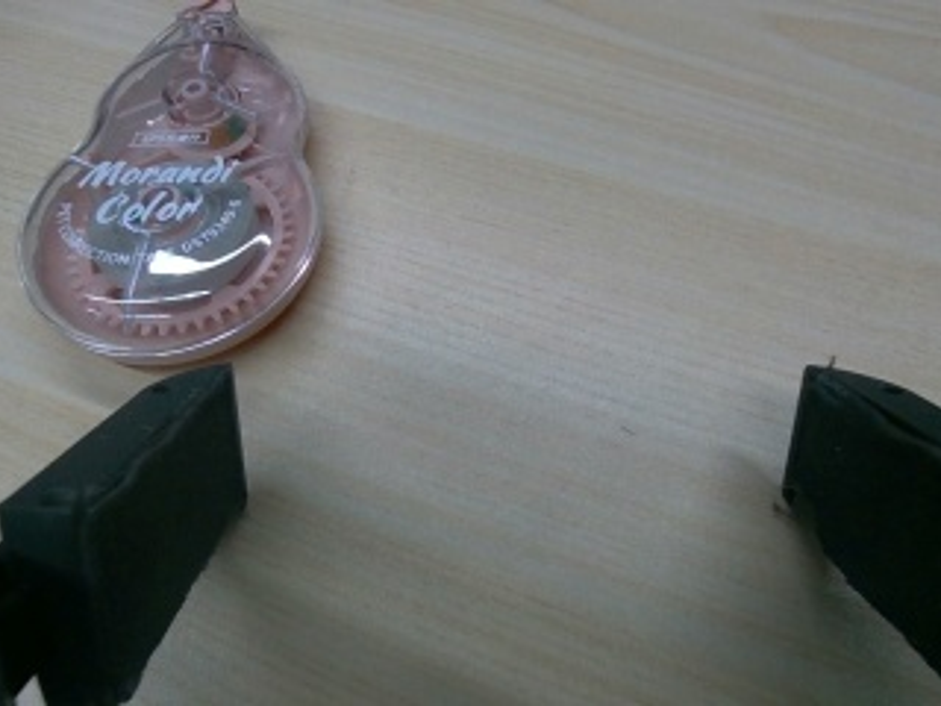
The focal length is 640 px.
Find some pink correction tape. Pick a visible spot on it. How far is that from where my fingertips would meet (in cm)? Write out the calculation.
Where the fingertips would meet: pixel (508, 389), depth ~ 11.2 cm
Pink correction tape: pixel (172, 233), depth ~ 11.0 cm
Forward = object depth - fingertip depth = 11.0 - 11.2 = -0.2 cm
Right of the fingertips ~ -5.8 cm
Down from the fingertips ~ -2.7 cm
Straight-line distance = sqrt(forward**2 + right**2 + down**2) = sqrt((-0.2)**2 + (-5.8)**2 + (-2.7)**2) = 6.4 cm
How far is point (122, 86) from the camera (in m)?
0.128
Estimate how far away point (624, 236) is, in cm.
12.8
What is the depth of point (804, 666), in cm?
9.2
